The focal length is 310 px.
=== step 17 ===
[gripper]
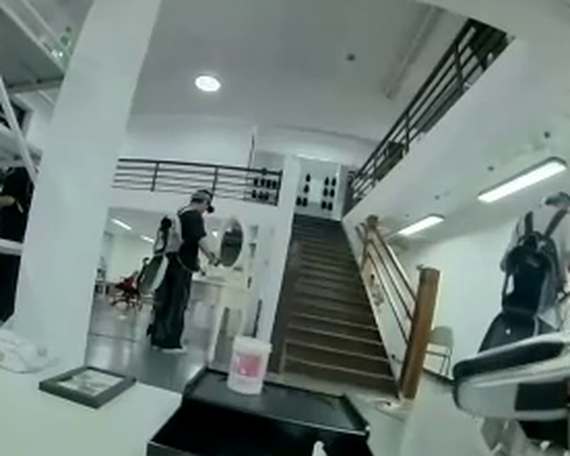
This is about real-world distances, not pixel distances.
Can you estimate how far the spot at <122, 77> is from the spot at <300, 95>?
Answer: 5.90 meters
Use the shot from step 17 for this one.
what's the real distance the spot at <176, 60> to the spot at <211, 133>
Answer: 1.66 meters
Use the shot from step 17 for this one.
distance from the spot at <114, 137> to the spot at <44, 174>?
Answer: 0.35 meters
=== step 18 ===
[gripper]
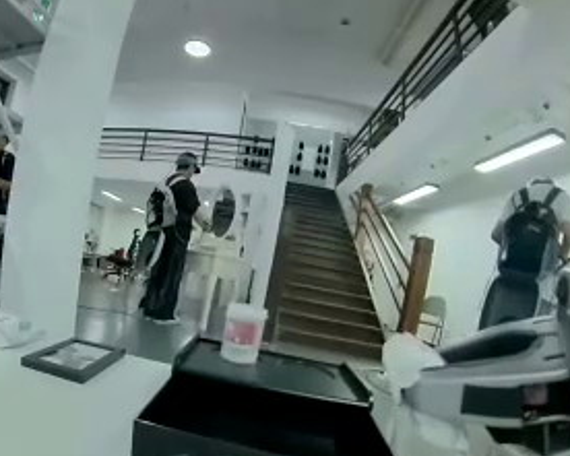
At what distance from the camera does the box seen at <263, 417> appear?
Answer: 0.32 meters
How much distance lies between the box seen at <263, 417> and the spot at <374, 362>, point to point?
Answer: 3.19 meters
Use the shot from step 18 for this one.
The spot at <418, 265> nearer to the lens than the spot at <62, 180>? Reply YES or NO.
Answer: NO
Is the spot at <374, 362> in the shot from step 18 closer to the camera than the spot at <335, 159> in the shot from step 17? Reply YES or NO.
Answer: YES
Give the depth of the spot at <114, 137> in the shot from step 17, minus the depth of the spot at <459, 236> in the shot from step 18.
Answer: -3.36 meters
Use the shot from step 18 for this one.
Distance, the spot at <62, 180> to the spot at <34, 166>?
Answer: 0.12 meters
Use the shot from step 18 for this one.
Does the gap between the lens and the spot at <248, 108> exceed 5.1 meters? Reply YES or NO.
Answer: YES
